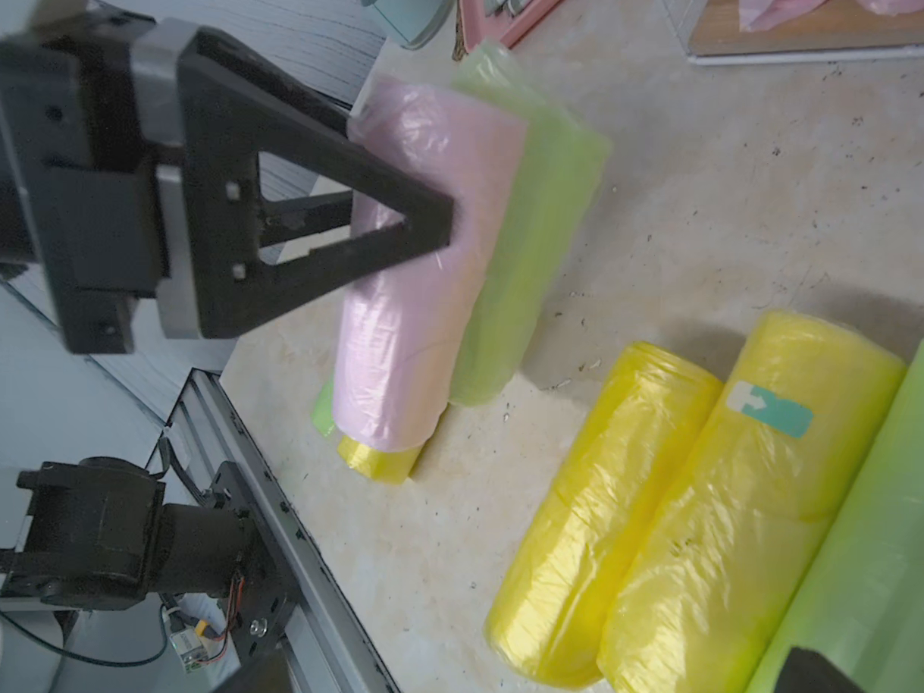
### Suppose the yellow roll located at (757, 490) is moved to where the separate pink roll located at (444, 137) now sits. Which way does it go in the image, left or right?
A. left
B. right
A

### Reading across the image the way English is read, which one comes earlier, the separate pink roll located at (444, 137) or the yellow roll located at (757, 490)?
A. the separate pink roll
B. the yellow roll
A

